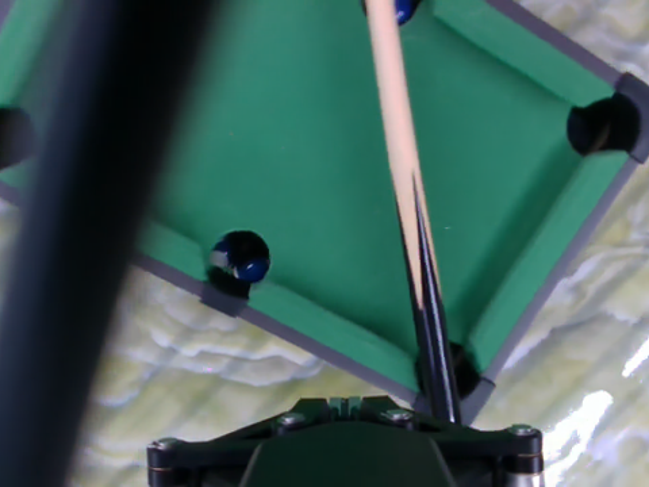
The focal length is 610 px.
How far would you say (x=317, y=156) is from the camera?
365mm

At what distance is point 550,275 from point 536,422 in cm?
16.0

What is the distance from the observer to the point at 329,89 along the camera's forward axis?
1.174 ft

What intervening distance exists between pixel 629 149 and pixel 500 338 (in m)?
0.136

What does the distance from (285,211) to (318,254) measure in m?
0.033

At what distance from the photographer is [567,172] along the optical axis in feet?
1.220

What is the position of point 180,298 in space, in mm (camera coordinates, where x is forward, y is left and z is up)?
(433, 101, -38)

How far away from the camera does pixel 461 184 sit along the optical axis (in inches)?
14.64

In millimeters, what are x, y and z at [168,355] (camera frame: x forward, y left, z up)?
(440, 111, -80)

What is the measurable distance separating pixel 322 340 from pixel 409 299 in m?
0.061

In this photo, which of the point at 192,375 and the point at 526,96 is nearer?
the point at 526,96

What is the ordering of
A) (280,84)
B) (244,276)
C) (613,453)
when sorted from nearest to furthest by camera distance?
1. (280,84)
2. (244,276)
3. (613,453)

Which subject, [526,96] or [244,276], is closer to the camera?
[526,96]

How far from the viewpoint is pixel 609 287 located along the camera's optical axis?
1.476 feet

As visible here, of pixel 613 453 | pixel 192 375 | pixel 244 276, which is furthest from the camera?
pixel 613 453

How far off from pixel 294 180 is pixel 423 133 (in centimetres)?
8.3

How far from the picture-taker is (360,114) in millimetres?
361

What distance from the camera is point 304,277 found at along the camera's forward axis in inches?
14.82

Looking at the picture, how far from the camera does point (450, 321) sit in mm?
387

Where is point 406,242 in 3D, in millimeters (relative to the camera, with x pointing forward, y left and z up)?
(346, -47, 0)

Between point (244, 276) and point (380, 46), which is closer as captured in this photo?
point (380, 46)

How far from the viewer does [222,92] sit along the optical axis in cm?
35.5

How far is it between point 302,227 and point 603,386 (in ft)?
0.906
